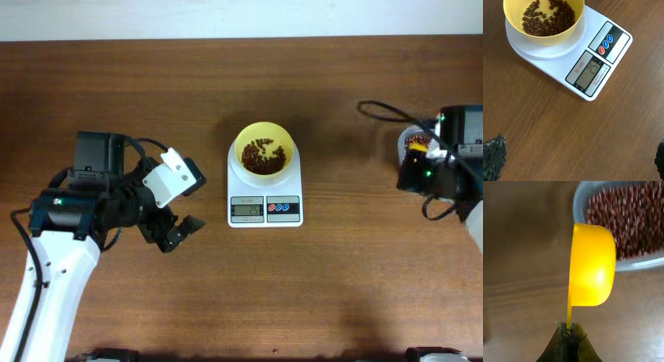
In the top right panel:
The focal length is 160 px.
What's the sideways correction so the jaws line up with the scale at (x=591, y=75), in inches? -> right 0.5 inches
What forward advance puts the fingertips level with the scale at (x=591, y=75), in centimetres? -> 19.8 centimetres
